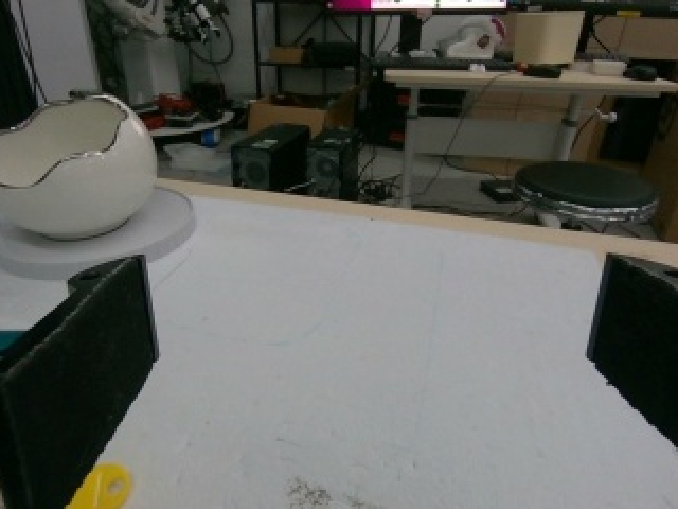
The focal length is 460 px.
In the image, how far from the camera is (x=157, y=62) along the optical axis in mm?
2794

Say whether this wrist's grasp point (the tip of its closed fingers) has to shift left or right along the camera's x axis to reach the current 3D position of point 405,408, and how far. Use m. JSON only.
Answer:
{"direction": "right", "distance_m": 0.030}

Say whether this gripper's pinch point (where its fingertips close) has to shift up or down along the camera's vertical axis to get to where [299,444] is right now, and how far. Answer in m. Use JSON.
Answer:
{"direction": "down", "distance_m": 0.085}

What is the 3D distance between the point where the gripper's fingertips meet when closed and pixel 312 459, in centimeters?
13.7

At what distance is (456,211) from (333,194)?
57.3 cm

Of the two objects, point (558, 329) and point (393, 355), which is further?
point (558, 329)

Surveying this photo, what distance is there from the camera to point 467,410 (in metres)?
0.243

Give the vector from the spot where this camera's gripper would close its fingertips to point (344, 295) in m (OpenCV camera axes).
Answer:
(-0.001, 0.023, 0.220)

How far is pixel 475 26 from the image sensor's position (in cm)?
151.9

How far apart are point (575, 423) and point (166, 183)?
484mm

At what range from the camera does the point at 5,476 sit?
0.052 metres

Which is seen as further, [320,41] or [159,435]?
[320,41]

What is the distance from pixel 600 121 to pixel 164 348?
2.361 meters

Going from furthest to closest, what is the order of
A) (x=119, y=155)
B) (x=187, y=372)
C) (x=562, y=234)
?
(x=562, y=234)
(x=119, y=155)
(x=187, y=372)

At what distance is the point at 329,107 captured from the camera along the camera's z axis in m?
2.479

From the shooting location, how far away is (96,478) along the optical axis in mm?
196

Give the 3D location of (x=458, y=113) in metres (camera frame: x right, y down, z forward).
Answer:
(0.522, -0.617, 2.029)

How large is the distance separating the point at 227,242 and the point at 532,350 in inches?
9.96

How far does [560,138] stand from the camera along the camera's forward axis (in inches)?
66.96

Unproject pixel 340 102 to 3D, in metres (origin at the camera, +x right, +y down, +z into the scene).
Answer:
(0.004, -0.852, 2.588)

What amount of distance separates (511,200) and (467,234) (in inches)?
73.10

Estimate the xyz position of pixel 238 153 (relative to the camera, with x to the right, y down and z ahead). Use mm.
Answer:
(-368, -367, 1667)

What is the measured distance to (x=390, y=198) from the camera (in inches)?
82.01

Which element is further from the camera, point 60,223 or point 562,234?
point 562,234

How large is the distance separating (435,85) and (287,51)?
1.881 meters

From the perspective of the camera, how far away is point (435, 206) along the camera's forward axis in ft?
6.769

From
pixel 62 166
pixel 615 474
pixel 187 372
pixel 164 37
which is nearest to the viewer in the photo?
pixel 615 474
